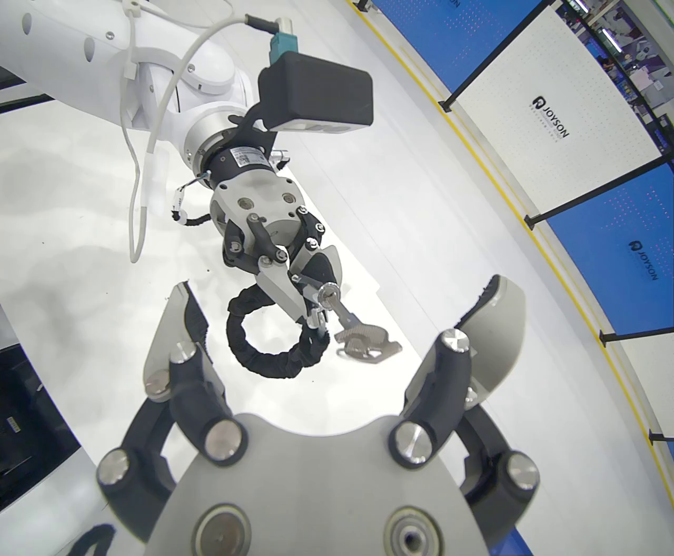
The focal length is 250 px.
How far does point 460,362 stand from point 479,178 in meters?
2.809

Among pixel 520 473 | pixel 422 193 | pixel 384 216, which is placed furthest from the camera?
pixel 422 193

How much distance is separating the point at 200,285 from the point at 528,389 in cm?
216.7

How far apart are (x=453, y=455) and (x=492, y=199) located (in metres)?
2.133

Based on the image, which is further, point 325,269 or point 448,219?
point 448,219

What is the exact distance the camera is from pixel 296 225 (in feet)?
0.700

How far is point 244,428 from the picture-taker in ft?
0.205

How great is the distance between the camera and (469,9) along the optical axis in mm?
1980

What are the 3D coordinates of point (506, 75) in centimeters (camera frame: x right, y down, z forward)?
(158.8, -171.9, 204.2)

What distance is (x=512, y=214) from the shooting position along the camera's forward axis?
2.343m

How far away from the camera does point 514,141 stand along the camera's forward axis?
225.8 centimetres

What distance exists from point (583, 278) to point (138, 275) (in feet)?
11.177

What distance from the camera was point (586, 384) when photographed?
6.510 ft

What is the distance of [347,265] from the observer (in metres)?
0.591

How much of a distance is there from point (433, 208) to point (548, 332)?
1429 mm

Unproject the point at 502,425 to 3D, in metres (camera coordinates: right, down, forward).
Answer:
(1.070, 0.952, 1.455)

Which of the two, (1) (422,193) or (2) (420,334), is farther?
(1) (422,193)

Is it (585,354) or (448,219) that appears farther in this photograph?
(585,354)

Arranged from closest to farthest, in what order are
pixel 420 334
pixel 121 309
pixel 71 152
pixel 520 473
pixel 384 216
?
pixel 520 473 → pixel 121 309 → pixel 71 152 → pixel 420 334 → pixel 384 216

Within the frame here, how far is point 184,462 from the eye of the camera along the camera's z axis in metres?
0.388

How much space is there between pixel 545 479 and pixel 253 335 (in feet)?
7.306

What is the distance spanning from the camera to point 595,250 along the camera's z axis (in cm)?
210.1

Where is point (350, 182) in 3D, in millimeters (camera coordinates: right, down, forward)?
(147, -552, 1598)
